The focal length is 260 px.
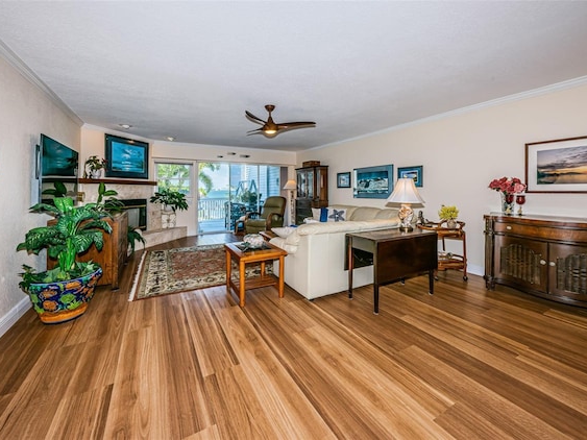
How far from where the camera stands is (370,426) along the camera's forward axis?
135 cm

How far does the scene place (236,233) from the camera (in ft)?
22.9

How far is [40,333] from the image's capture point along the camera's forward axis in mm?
2170

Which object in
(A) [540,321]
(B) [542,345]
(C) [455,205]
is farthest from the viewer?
(C) [455,205]

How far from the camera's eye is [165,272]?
3.79 metres

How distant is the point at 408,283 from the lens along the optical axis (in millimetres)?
3509

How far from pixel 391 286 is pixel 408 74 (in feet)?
8.00

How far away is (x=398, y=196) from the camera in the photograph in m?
2.94

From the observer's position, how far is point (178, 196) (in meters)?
6.30

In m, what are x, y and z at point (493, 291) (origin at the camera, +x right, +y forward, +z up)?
(2.37, 3.19, -0.85)

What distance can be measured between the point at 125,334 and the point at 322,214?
4.56 meters

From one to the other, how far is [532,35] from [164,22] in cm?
277

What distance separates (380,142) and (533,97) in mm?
2362

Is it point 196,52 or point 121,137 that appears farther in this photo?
point 121,137

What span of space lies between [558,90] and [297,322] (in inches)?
152

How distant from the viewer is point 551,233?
2.67 m

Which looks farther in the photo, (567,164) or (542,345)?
(567,164)

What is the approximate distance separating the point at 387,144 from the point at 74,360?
5302 mm

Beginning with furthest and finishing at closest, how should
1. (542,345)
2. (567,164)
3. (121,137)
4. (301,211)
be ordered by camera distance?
1. (301,211)
2. (121,137)
3. (567,164)
4. (542,345)

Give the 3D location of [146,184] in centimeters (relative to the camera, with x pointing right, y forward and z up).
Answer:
(-322, 569, 79)

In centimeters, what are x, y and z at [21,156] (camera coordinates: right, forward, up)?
(-255, 241, 59)

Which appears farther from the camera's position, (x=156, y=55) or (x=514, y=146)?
(x=514, y=146)

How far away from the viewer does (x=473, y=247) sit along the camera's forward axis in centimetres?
390
